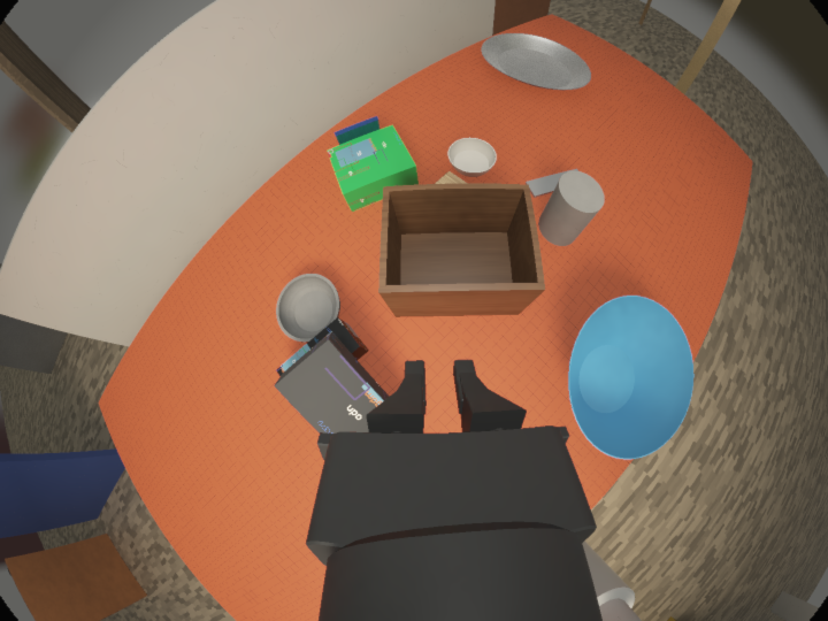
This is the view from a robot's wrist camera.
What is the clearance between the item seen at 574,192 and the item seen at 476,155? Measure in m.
approximately 0.086 meters
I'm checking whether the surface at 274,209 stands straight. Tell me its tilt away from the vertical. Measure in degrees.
approximately 90°
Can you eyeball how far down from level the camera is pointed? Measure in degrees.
approximately 76°
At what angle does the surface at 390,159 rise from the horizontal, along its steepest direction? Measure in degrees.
approximately 0°
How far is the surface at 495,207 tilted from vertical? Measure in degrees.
approximately 0°
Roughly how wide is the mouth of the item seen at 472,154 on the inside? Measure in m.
approximately 0.062 meters
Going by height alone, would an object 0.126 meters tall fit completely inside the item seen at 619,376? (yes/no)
no
